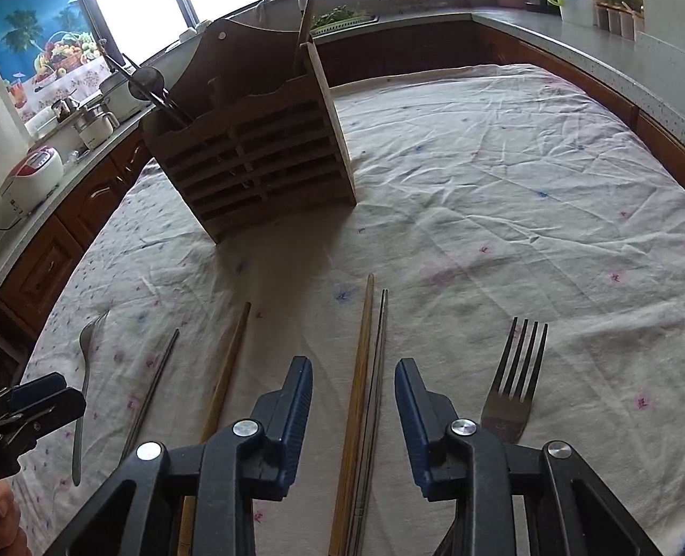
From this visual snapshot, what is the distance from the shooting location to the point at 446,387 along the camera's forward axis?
15.1 centimetres

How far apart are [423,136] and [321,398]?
0.922 ft

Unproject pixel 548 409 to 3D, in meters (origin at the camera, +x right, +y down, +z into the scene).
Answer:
(0.098, 0.062, 0.125)

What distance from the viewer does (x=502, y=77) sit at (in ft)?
1.279

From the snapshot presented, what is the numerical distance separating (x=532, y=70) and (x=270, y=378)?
56.2 centimetres

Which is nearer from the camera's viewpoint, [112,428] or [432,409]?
[432,409]

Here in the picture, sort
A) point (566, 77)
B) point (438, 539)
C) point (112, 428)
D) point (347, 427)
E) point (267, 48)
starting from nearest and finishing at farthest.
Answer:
point (438, 539) < point (347, 427) < point (112, 428) < point (267, 48) < point (566, 77)

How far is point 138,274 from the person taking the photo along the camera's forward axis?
30.6 centimetres

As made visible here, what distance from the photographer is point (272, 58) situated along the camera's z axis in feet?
0.739

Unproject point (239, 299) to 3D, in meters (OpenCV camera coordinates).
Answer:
(-0.076, 0.016, 0.234)

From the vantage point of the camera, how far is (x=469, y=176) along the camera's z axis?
253 millimetres

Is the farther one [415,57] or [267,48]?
[415,57]

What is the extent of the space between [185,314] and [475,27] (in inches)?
48.37

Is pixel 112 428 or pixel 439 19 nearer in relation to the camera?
pixel 112 428

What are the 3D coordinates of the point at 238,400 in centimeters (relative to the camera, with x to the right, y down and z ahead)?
(-6.2, 7.2, 17.9)

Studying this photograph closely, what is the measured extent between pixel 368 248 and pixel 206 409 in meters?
0.154

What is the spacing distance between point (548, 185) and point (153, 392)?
343 mm

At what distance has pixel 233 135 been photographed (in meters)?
0.220

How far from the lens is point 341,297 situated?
209 millimetres

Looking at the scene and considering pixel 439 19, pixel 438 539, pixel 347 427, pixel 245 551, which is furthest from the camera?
pixel 439 19

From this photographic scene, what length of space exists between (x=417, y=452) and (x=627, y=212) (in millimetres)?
245

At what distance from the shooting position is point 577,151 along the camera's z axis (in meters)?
0.239

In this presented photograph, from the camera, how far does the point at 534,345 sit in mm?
147
